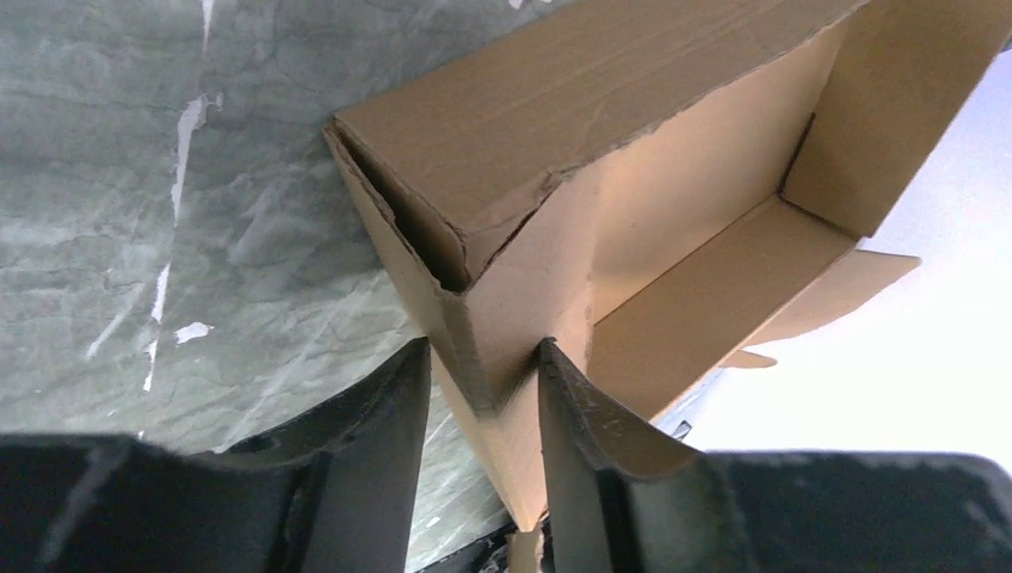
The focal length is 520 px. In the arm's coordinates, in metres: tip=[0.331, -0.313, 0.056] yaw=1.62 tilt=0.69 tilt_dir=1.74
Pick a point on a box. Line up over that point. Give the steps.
Box: at (627, 182)
Going straight down, the gripper lands at: (483, 350)
Offset right in the image: about 0.088 m
Offset up in the image: about 0.007 m
Image right, in the arm's axes = (cos(yaw), sin(yaw)) = (cos(1.62), sin(1.62)) = (-0.049, 0.999)
Image up, in the arm's axes = (-sin(yaw), cos(yaw)) = (-0.999, -0.049)
Move = offset right * image right + offset up * image up = 0.088 * (-0.049, 0.999) + 0.007 * (-0.999, -0.049) = (-0.011, 0.088) m
Target = tip + move = (0.331, -0.313) + (-0.011, 0.088) = (0.320, -0.225) m
Length of the move = sqrt((-0.011)^2 + 0.088^2) = 0.089 m
Already lined up (within 0.02 m)? 0.089 >= 0.02, so no
